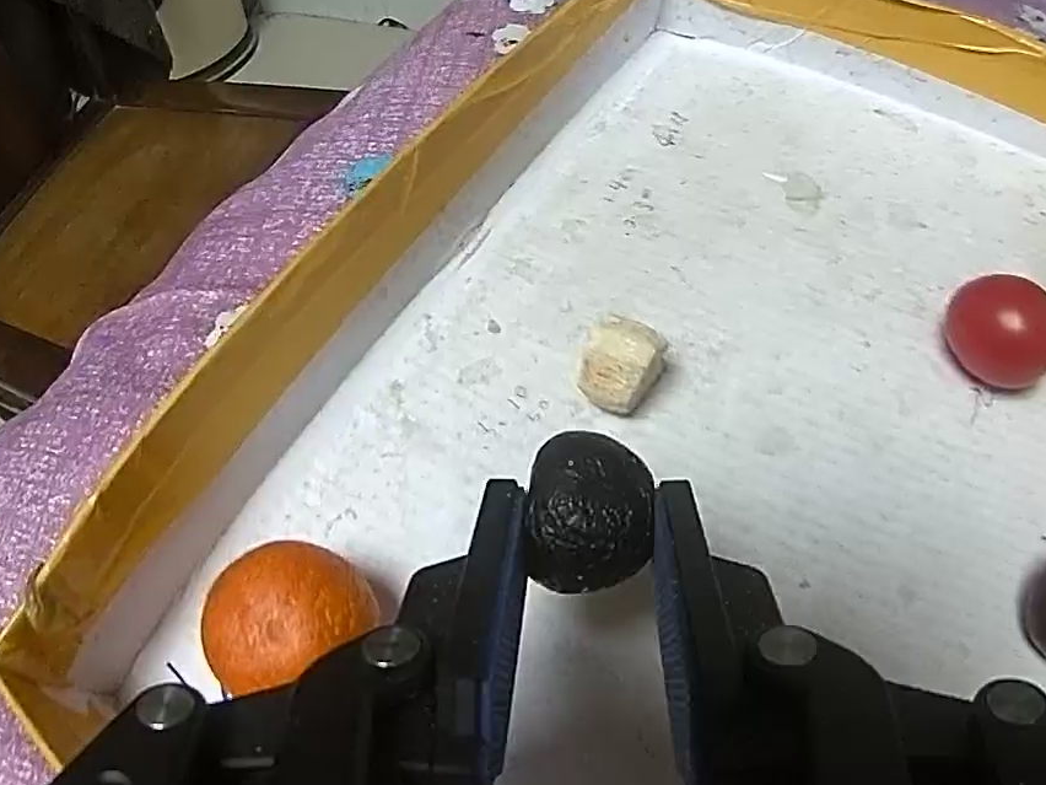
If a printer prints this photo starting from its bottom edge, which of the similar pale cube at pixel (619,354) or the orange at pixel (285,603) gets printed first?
the orange

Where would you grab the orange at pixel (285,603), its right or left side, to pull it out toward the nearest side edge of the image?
left

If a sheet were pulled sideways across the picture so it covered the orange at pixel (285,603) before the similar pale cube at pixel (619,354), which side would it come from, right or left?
left

